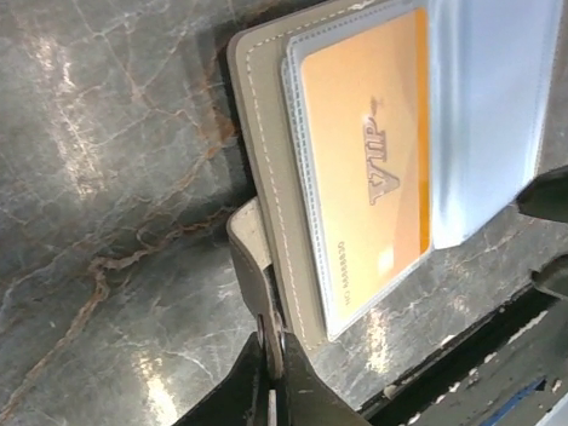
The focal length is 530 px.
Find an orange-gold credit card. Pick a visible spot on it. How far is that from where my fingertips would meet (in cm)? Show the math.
Where the fingertips would meet: at (273, 345), depth ≈ 14.9 cm
Orange-gold credit card: at (363, 78), depth ≈ 14.5 cm
Forward = object depth − fingertip depth = 14.5 − 14.9 = -0.4 cm
Right of the fingertips ≈ 2.5 cm
Down from the fingertips ≈ -7.5 cm
Distance = √(forward² + right² + down²) = √((-0.4)² + 2.5² + (-7.5)²) = 7.9 cm
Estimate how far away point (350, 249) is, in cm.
16.7
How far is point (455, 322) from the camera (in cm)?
25.9
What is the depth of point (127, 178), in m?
0.12
